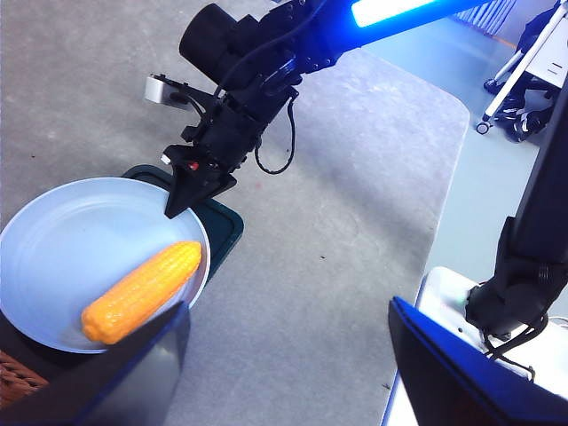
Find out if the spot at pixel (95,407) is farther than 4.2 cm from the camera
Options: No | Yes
Yes
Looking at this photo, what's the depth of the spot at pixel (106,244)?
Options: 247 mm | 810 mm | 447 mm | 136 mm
447 mm
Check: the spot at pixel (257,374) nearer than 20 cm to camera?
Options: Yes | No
No
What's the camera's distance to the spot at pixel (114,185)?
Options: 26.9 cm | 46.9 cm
46.9 cm
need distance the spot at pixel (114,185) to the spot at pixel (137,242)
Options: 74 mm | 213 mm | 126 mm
74 mm
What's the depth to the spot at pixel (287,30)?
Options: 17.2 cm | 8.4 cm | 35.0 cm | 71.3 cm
35.0 cm
